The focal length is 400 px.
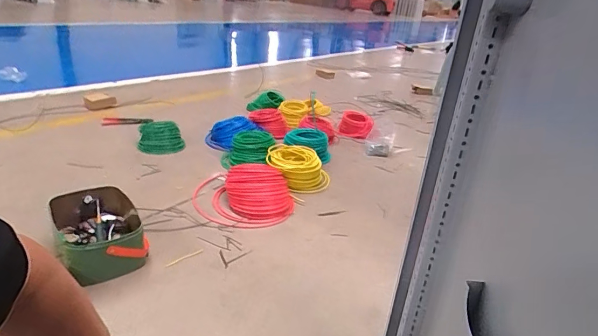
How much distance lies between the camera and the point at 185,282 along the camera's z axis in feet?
3.696

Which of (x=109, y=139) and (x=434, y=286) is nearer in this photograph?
(x=434, y=286)

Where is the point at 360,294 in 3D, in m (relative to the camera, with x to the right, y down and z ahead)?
(0.182, 0.373, 1.182)

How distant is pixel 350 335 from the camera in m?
1.013

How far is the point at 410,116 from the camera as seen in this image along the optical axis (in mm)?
2704

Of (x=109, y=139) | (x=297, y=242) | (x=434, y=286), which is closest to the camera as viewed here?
(x=434, y=286)

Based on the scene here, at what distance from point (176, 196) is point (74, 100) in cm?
103.5

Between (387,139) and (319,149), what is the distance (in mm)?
405

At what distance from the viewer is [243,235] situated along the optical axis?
4.405 feet

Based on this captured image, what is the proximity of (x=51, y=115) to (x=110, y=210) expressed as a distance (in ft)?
3.583

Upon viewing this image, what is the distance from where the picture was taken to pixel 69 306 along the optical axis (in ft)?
1.399

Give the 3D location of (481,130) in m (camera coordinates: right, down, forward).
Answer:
(0.190, -0.040, 0.416)

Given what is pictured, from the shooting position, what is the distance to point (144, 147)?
5.924 ft

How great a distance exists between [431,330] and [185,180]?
54.56 inches

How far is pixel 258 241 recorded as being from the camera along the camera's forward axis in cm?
131.4

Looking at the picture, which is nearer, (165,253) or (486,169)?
(486,169)

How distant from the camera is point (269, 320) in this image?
3.370ft

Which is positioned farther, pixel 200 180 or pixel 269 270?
pixel 200 180

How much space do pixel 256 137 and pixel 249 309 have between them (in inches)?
35.46

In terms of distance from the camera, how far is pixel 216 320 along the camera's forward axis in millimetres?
1020

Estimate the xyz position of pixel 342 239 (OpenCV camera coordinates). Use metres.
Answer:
(0.148, 0.243, 1.361)

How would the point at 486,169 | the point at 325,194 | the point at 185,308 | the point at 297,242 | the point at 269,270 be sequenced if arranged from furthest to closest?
the point at 325,194 > the point at 297,242 > the point at 269,270 > the point at 185,308 > the point at 486,169

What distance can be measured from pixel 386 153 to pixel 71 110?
5.451 ft
